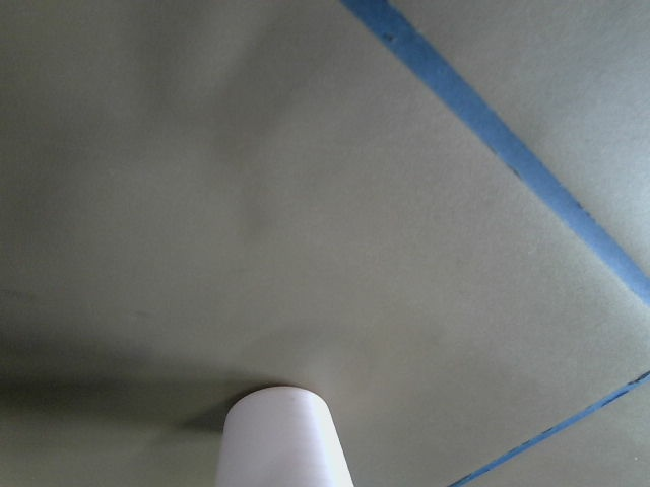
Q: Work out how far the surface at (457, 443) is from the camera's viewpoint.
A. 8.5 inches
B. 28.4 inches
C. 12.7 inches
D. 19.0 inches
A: C
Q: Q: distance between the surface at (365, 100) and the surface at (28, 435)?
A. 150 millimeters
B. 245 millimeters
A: B
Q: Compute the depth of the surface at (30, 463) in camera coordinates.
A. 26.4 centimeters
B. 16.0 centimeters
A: A
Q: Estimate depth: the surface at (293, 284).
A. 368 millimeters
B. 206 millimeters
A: B
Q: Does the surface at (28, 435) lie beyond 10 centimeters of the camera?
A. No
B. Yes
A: B
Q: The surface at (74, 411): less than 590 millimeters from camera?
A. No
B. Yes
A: B
